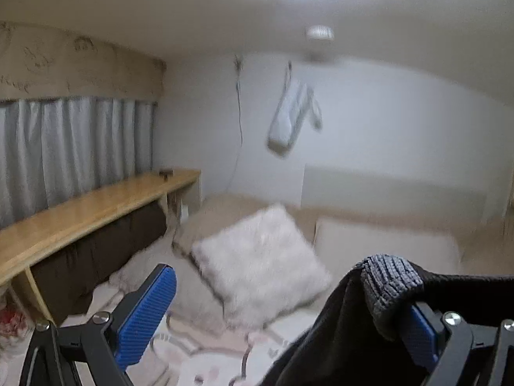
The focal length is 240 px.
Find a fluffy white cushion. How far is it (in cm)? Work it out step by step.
Location: (261, 264)
Opposite edges: (215, 291), (309, 243)
Size in pixels = sqrt((309 - 215)**2 + (291 - 243)**2) = 106 px
True size ~ 36.0 cm
Distance from the camera = focal length * true size / size in pixels = 240 * 36.0 / 106 = 81.5 cm
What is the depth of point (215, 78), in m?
1.161
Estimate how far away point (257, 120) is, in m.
1.196
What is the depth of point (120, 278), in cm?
70.6
